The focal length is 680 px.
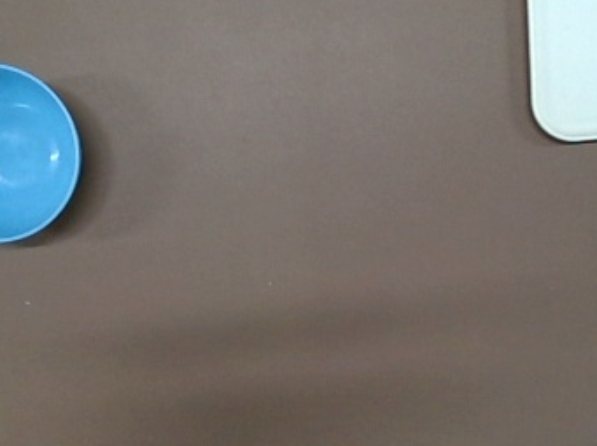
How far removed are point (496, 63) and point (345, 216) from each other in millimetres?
171

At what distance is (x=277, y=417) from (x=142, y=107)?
0.926ft

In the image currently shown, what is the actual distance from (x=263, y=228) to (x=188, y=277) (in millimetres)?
75

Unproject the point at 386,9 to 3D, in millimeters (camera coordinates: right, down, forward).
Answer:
(69, -170, 550)

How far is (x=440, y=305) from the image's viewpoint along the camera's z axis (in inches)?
22.44

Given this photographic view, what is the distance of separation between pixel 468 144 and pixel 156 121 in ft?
0.83

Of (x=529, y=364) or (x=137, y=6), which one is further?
(x=529, y=364)

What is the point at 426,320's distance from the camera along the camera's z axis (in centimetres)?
57.1

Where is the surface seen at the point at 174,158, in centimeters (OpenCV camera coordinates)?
(-10.2, -5.3, 55.3)

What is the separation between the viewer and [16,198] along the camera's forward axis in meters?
0.54

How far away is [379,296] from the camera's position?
0.57 m

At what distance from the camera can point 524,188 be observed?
56.5 centimetres

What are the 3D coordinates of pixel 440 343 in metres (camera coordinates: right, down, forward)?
(0.118, 0.102, 0.573)

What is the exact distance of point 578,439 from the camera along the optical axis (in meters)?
0.58

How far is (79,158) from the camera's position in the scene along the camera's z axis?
1.657ft

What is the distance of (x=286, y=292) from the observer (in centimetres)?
56.5

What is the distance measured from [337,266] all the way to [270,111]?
0.455 feet

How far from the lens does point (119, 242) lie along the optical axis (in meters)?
0.56

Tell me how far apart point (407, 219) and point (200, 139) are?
18.1cm
